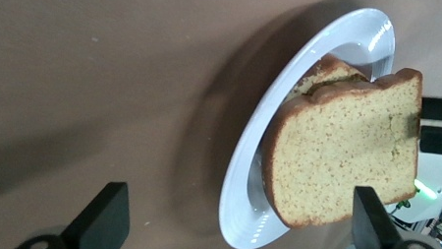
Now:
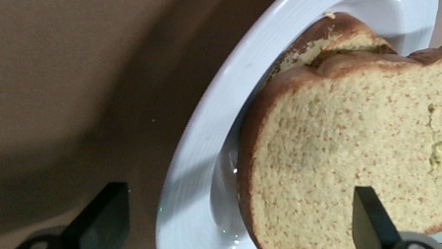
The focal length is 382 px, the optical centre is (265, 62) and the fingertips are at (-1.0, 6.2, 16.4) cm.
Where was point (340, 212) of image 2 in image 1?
[330, 190]
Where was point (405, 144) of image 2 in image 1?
[373, 142]
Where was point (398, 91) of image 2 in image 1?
[365, 108]
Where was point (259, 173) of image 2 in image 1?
[277, 167]
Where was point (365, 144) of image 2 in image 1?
[345, 144]
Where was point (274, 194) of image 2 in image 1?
[287, 180]
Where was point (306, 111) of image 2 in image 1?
[305, 126]
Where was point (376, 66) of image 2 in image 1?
[350, 93]
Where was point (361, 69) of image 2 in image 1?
[340, 96]
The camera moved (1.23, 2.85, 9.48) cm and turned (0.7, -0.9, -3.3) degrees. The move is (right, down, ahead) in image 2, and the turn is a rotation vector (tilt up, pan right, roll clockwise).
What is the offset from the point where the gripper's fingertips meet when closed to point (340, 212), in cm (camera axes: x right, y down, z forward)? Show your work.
In image 1: (330, 190)
Lens distortion: small, but the shift is too small to rely on once the turn is undone
Estimated depth ≈ 20.0 cm
Right of the camera = (x - centre x) × depth / focal length = (340 - 265) × 20.0 / 382 = 3.9 cm
Down from the camera = (y - centre y) × depth / focal length = (212 - 62) × 20.0 / 382 = 7.9 cm
Offset = (right, down, depth) - fingertips = (3.9, 7.9, 20.0) - (-1.0, 6.2, 16.4) = (4.9, 1.7, 3.6) cm
Between the fingers? no
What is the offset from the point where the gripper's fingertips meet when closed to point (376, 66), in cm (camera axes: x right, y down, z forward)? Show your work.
In image 1: (350, 93)
Lens distortion: small
Without the rotation = (350, 93) rotated by (-0.7, 0.9, 3.3) degrees = (354, 103)
Shift in y = 103 - 66 = 37 px
Pixels from centre = 103 - 62 = 41 px
Depth = (focal length × move down - pixels from centre × move ahead) / shift = (382 × 2.85 - 41 × 9.48) / 37 = (1088.7 - 388.68) / 37 = 700.02 / 37 = 18.9 cm
Right of the camera = (x - centre x) × depth / focal length = (376 - 265) × 18.9 / 382 = 5.5 cm
Down from the camera = (y - centre y) × depth / focal length = (66 - 62) × 18.9 / 382 = 0.2 cm
Offset = (right, down, depth) - fingertips = (5.5, 0.2, 18.9) - (-1.0, 6.2, 16.4) = (6.5, -6.0, 2.5) cm
Between the fingers? no
